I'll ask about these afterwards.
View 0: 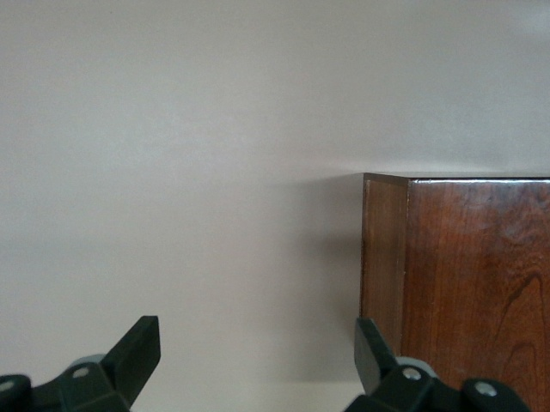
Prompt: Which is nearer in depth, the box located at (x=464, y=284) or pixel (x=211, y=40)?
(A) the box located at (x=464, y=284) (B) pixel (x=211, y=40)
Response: A

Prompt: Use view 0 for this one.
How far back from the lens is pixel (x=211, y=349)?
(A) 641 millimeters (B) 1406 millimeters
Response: A

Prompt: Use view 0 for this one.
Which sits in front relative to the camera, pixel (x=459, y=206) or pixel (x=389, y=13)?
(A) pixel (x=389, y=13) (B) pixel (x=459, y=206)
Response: B

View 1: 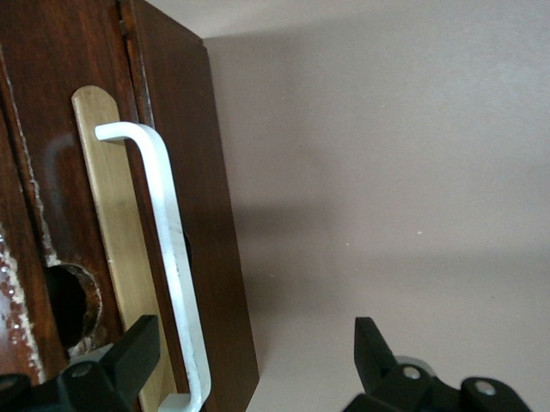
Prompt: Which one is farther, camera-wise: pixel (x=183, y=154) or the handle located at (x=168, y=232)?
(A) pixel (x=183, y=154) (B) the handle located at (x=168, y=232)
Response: A

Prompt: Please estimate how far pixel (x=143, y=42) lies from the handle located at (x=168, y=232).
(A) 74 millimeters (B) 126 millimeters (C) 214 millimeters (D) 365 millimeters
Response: B

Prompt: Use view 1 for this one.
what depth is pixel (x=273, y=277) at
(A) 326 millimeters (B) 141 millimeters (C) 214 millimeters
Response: A

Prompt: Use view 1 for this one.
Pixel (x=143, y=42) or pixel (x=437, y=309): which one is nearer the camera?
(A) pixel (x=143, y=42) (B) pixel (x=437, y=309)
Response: A

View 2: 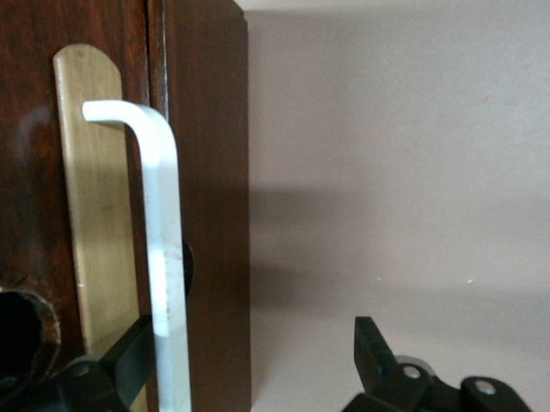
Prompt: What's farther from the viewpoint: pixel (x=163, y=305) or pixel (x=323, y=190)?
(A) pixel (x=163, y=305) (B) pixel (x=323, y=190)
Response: B

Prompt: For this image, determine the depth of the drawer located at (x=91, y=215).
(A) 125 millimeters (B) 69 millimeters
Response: A

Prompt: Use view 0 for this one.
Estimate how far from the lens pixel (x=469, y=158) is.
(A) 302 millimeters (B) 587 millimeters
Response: B

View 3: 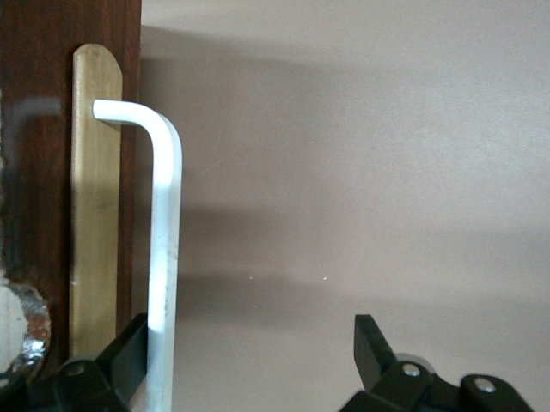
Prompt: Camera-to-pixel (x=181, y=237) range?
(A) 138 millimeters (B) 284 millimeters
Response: B

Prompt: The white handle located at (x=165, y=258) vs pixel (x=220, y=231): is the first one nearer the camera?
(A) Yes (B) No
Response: A

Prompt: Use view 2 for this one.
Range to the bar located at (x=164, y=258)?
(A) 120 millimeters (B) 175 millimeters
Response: A

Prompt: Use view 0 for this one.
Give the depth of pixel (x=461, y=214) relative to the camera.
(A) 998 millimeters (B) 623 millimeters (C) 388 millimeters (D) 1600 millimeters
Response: C

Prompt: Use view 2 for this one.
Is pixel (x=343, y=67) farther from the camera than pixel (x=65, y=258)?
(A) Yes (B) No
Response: A

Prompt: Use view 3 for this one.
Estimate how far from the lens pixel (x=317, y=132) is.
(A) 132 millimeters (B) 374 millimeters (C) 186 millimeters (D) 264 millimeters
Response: D

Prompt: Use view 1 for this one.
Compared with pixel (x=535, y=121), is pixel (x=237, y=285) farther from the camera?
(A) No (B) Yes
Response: B

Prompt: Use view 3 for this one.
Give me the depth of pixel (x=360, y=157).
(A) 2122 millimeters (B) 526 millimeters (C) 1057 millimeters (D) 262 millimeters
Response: D

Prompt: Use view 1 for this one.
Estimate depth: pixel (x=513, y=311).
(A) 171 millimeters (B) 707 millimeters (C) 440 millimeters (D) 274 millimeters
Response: D

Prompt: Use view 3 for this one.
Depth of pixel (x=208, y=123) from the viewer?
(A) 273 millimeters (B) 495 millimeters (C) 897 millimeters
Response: A

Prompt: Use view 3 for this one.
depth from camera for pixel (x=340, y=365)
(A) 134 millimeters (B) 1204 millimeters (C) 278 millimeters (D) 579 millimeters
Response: C

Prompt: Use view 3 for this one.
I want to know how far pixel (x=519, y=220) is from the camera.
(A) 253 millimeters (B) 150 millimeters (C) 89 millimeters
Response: A

